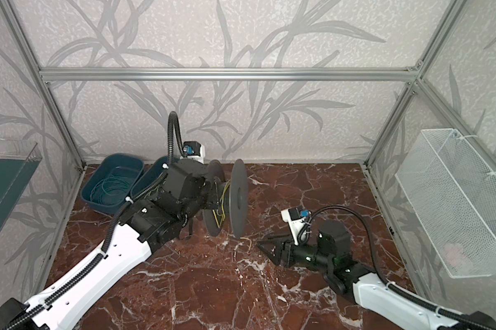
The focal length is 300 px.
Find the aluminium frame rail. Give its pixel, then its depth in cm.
(416, 75), 96.2 cm
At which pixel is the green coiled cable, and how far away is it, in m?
(110, 189), 1.147 m
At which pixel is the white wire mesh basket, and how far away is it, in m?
(475, 223), 0.640 m
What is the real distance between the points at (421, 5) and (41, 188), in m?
1.267
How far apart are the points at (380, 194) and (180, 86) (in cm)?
86.9
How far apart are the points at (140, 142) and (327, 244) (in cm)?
82.0
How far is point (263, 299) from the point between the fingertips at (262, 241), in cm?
18.9
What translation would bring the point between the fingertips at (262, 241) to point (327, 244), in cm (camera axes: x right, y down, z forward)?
11.8, -2.0, -15.6
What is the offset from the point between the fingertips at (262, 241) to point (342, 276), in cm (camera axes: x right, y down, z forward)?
13.5, 4.0, -19.5
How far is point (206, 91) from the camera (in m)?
1.035
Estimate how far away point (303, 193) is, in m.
1.143
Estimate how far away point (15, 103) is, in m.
0.882
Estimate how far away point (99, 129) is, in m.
1.159
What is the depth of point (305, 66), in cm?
97.8
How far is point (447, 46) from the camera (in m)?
0.879
